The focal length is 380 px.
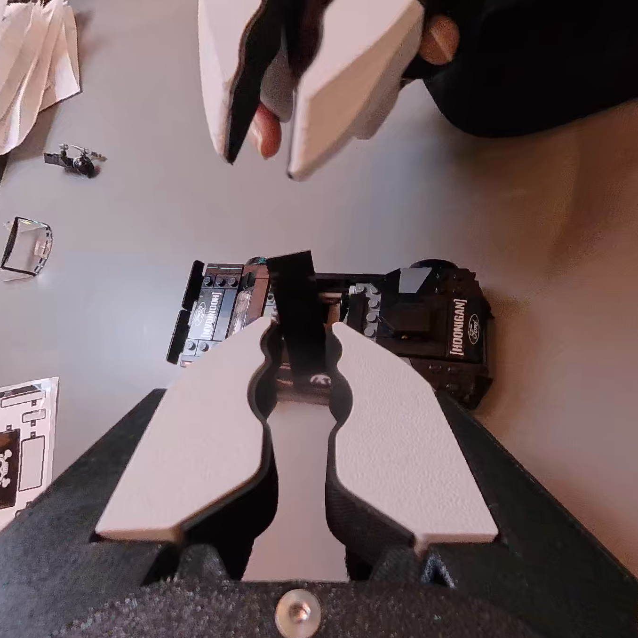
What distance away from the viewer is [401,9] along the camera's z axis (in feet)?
0.377

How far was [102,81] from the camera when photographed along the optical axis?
38.4 cm

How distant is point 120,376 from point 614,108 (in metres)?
0.346

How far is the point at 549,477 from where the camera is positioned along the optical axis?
0.170 meters

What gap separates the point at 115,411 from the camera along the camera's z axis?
23.0 centimetres

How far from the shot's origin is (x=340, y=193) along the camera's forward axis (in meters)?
0.265

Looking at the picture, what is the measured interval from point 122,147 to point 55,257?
11.3 cm

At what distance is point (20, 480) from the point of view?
22.1cm

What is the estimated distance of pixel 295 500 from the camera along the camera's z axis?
0.614ft

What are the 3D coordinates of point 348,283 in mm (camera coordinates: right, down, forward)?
(15, -17, 209)

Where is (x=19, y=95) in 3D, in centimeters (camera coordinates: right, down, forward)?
(-27.4, -19.9, 35.6)

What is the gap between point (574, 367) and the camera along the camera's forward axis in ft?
0.618

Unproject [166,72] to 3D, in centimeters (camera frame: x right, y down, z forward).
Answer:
(-14.1, -22.1, 36.6)

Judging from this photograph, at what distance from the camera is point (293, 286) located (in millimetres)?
138

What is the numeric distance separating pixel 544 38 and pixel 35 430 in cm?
40.1
